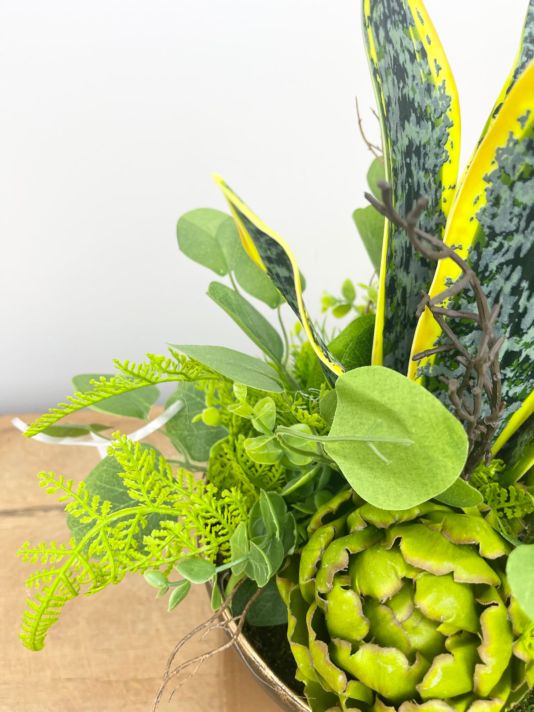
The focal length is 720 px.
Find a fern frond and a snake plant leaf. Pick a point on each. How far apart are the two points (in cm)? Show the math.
Fern frond: at (119, 531), depth: about 33.8 cm
Snake plant leaf: at (278, 271), depth: about 30.1 cm
Offset in the image plane: about 14.0 cm
Depth offset = 33.8 - 30.1 = 3.7 cm
Total distance = sqrt(offset in the image plane^2 + depth offset^2) = sqrt(14.0^2 + 3.7^2) = 14.5 cm
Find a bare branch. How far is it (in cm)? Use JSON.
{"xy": [483, 317], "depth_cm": 24.9}
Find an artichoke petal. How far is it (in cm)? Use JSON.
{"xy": [440, 554], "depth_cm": 30.6}
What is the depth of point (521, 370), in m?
0.321
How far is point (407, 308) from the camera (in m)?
0.342
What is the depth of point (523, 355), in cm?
31.7
